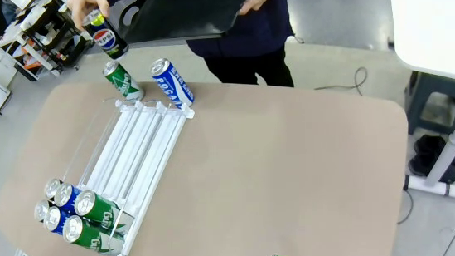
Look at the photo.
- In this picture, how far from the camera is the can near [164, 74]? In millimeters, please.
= 624
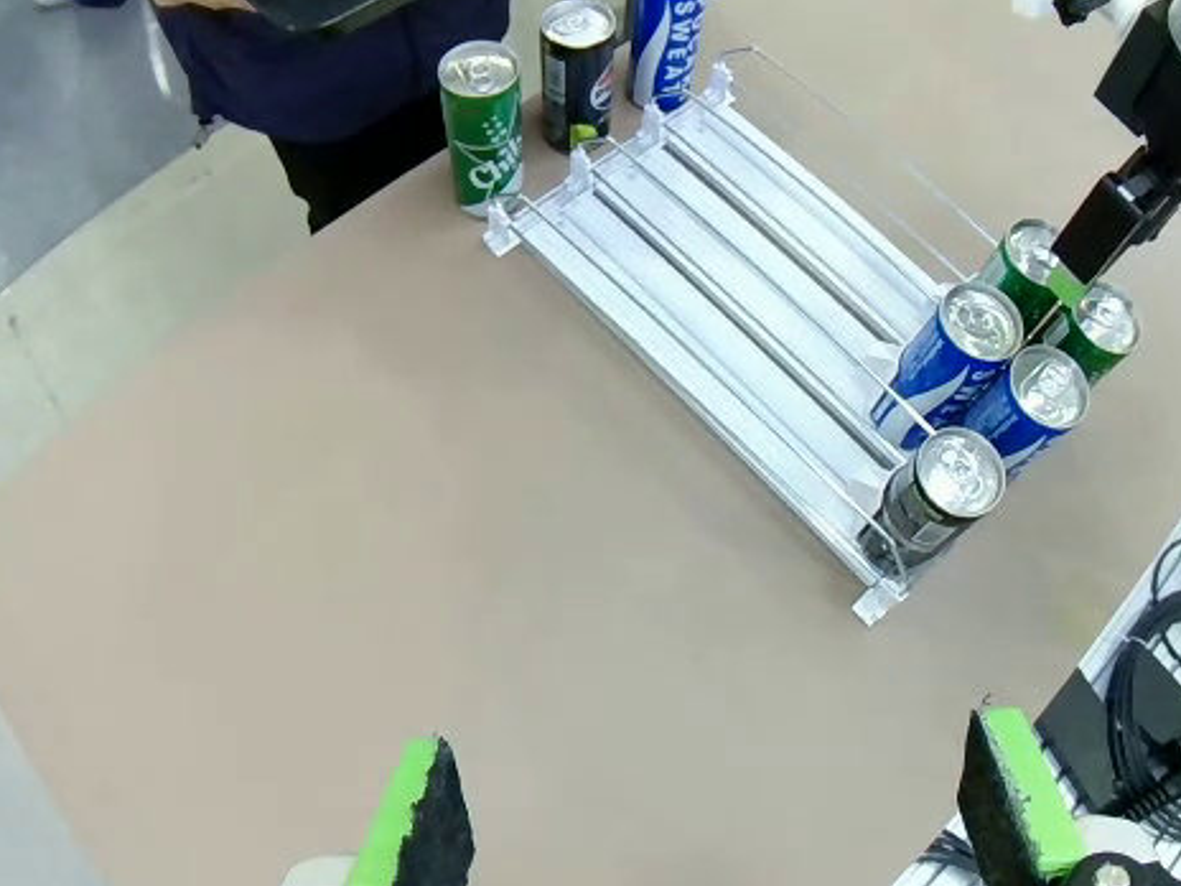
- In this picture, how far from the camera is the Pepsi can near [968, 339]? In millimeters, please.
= 491
